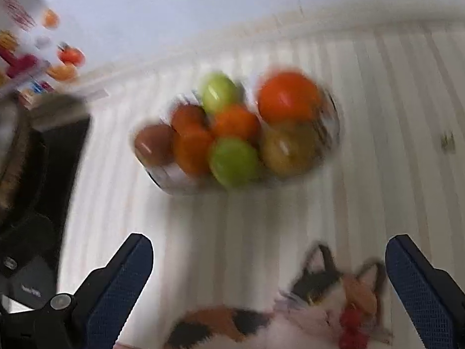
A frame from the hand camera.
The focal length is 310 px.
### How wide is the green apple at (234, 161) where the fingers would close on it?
roughly 5.7 centimeters

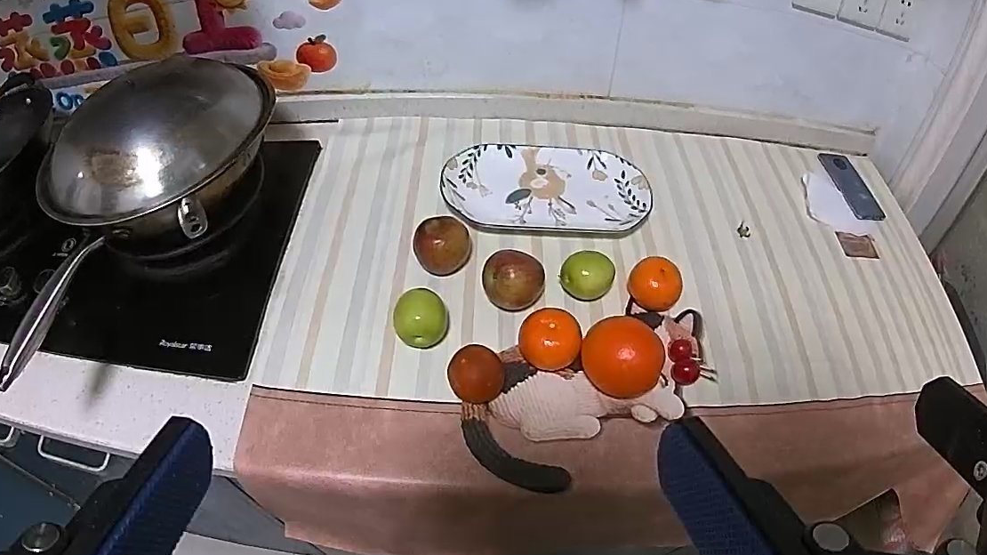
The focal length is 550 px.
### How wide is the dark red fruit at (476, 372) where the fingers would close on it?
roughly 5.7 centimeters

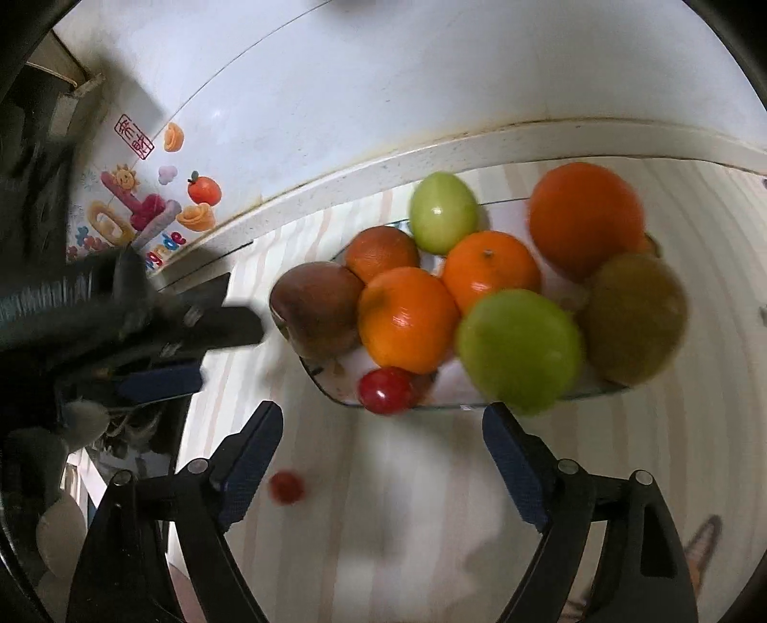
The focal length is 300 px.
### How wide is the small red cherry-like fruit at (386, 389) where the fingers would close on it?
roughly 3.0 centimeters

